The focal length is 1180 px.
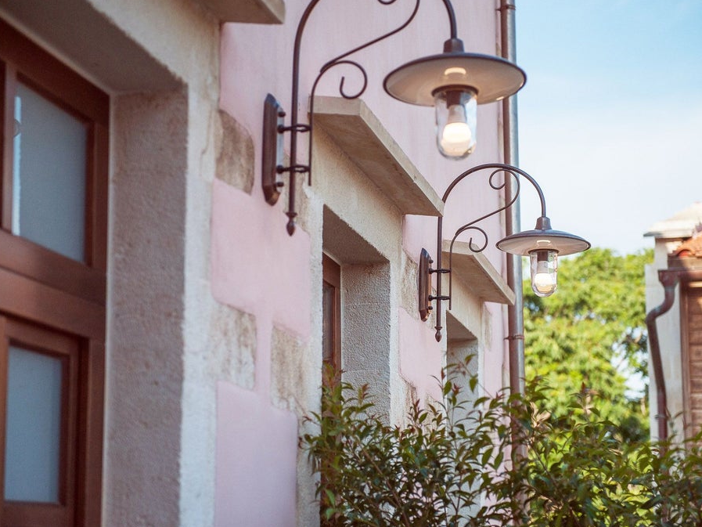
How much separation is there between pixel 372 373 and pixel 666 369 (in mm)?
5560

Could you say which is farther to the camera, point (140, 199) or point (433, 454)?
point (433, 454)

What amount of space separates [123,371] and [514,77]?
51.4 inches

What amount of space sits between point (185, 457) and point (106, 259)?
535 millimetres

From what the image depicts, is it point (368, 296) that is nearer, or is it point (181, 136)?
point (181, 136)

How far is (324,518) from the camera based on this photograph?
3.91 m

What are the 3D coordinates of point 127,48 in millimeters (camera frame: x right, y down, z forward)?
(-529, -510, 2800)

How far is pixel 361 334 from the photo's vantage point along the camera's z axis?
4.83 metres

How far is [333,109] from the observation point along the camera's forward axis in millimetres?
3898

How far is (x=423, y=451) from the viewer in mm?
3653

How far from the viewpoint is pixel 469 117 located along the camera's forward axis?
3.29 meters

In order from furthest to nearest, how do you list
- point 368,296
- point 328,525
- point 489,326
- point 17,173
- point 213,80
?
point 489,326, point 368,296, point 328,525, point 213,80, point 17,173

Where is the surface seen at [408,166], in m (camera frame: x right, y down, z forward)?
(0.23, -0.38, 4.58)

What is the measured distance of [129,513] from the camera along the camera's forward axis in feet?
9.37

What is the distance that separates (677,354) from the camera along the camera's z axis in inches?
383

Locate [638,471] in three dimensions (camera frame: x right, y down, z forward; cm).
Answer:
(89, 64, 363)

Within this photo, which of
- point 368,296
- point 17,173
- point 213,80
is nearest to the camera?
point 17,173

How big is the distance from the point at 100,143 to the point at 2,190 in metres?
0.46

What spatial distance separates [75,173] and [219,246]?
1.47ft

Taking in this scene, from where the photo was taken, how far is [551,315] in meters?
31.5

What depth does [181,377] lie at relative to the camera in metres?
2.88

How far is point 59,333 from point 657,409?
25.6ft

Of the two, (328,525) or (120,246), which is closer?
(120,246)
